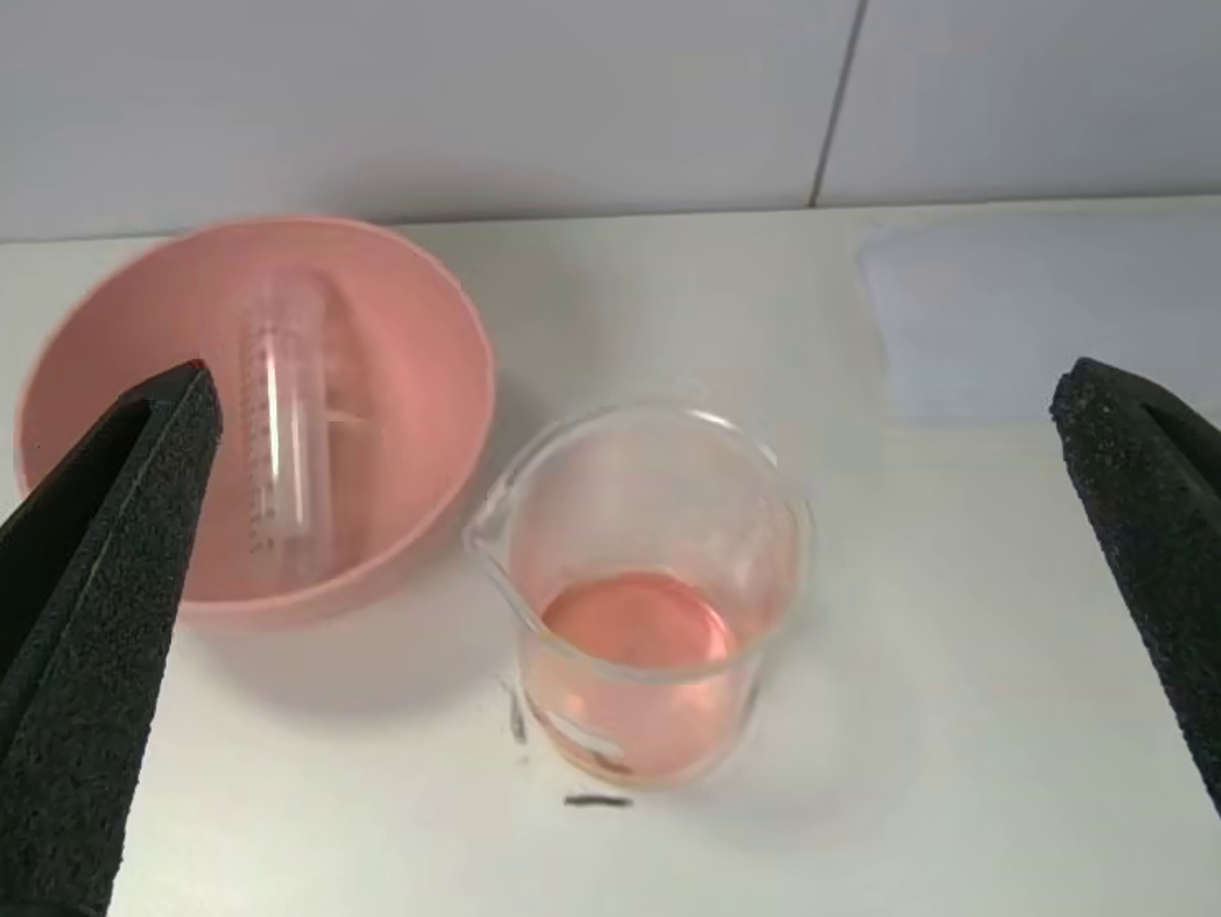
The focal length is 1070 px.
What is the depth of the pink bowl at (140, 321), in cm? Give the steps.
Actual size: about 14.0 cm
Opposite edges: (99, 285), (440, 517)
Size in pixels = sqrt((440 - 99)^2 + (517 - 285)^2) = 412 px
Depth = focal length * actual size / size in pixels = 1070 * 14.0 / 412 = 36.4 cm
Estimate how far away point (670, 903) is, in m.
0.32
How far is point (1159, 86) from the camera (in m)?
0.42
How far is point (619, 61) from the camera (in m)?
0.40
